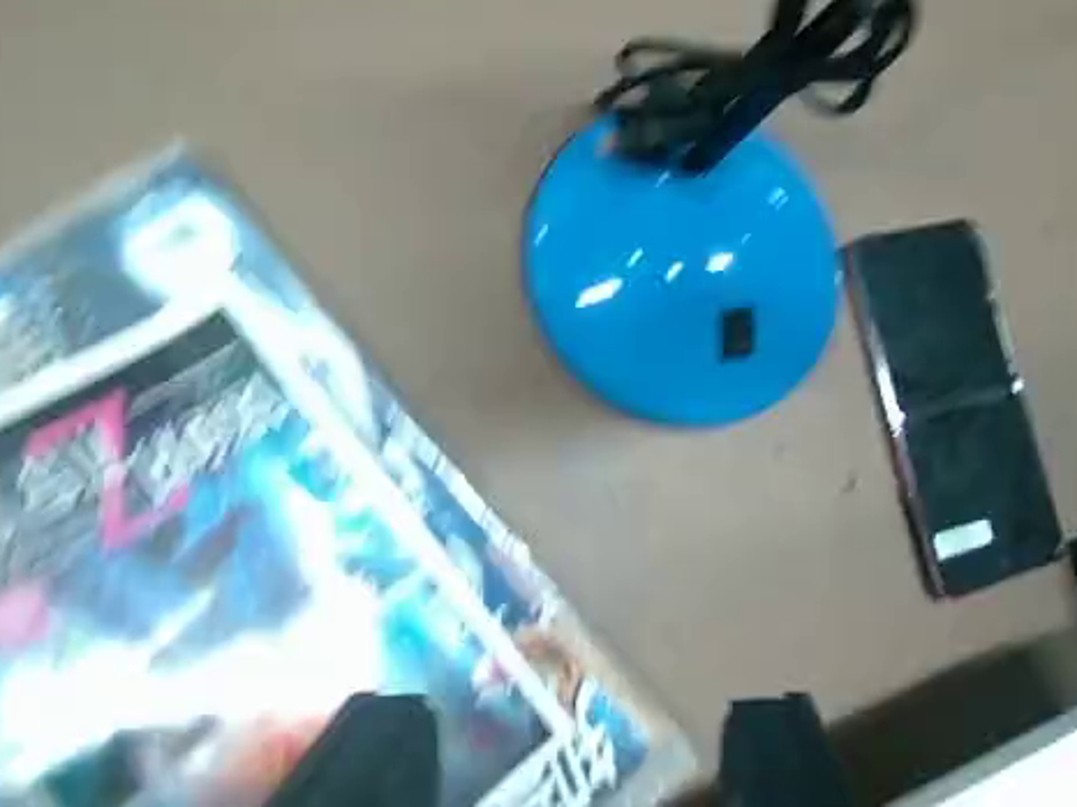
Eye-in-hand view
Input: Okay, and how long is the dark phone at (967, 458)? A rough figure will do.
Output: 170 mm
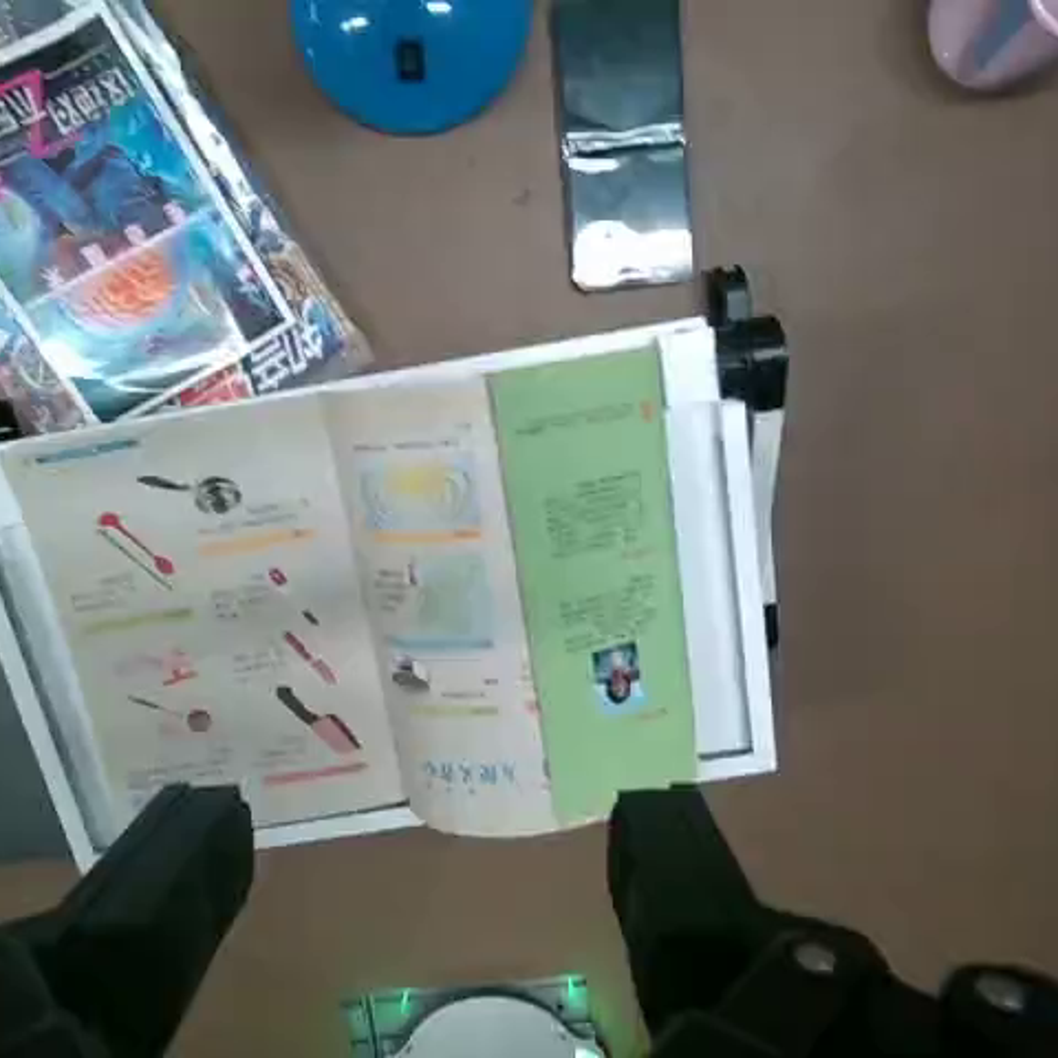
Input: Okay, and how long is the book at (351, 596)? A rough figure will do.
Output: 332 mm
